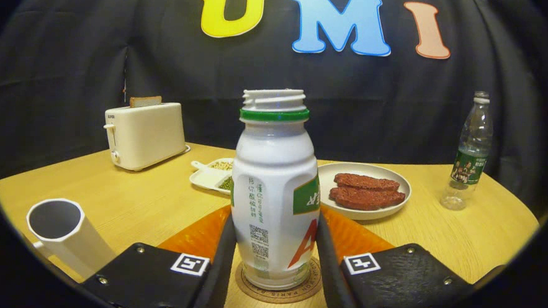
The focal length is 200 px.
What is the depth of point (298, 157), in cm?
9.7
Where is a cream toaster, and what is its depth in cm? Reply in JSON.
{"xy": [144, 135], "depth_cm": 44.3}
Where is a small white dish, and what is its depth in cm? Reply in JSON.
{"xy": [212, 175], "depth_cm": 37.2}
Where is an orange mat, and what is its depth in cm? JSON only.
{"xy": [187, 237], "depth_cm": 8.9}
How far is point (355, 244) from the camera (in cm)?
8.4
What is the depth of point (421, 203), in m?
0.255
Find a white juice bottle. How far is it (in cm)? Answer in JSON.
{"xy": [274, 189], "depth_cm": 9.3}
